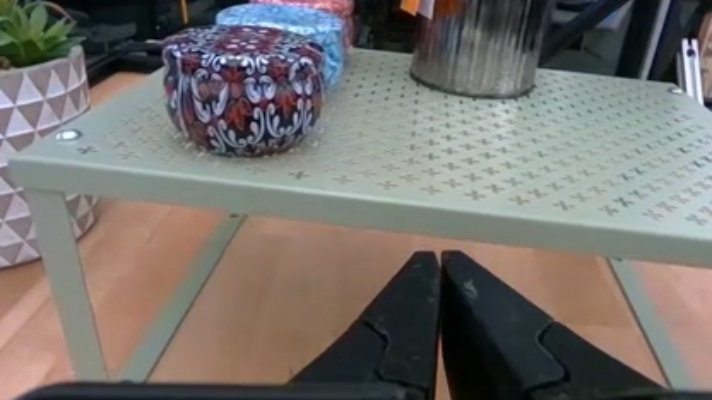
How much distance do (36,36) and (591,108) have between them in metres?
0.334

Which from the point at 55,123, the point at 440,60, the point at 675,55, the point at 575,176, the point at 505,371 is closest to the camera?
the point at 505,371

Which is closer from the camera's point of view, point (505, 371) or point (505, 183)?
point (505, 371)

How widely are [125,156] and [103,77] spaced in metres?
0.549

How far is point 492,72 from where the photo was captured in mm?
289

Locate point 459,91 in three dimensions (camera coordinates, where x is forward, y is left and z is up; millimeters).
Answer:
(293, -56, 58)

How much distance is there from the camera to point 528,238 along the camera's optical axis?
0.185m

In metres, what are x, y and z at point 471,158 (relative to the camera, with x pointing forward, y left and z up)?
(0.221, -0.047, 0.017)

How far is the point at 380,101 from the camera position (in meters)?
0.273

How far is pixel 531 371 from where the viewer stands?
61 mm

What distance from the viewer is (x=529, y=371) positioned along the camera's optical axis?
0.200 ft

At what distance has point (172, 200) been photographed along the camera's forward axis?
0.634 feet

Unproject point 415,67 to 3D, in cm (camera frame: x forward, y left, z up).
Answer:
(31.0, -3.4, 7.5)

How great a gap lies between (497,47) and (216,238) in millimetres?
233

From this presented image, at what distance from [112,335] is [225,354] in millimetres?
65

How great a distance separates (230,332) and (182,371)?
0.116ft

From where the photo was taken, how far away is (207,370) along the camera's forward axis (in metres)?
0.292

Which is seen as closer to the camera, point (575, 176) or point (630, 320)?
point (575, 176)

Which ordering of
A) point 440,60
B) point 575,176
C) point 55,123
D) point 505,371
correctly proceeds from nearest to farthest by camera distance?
point 505,371 < point 575,176 < point 440,60 < point 55,123

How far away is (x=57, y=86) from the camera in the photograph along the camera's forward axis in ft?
1.080

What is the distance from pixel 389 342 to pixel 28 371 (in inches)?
11.19

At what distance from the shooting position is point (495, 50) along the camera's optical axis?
11.19 inches

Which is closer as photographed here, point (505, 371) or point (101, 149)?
point (505, 371)
